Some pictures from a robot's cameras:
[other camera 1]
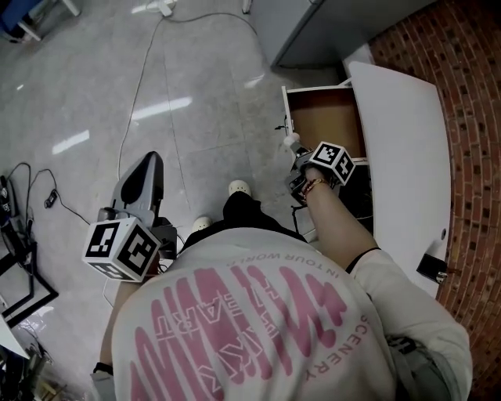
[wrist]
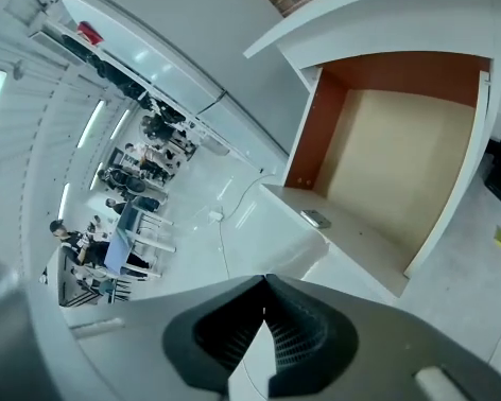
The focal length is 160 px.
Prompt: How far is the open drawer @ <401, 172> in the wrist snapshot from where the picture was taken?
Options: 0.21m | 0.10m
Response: 0.21m

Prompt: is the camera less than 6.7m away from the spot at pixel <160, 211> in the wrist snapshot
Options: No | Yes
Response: Yes

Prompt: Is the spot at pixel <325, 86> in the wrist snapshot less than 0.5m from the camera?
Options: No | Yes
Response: Yes

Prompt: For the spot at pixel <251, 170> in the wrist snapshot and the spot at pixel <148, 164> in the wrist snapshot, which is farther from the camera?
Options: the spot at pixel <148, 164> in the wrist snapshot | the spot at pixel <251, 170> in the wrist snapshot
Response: the spot at pixel <148, 164> in the wrist snapshot

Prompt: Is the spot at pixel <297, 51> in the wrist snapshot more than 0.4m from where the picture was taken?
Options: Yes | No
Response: No

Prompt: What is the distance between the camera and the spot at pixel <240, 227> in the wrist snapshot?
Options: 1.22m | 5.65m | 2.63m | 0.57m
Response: 1.22m

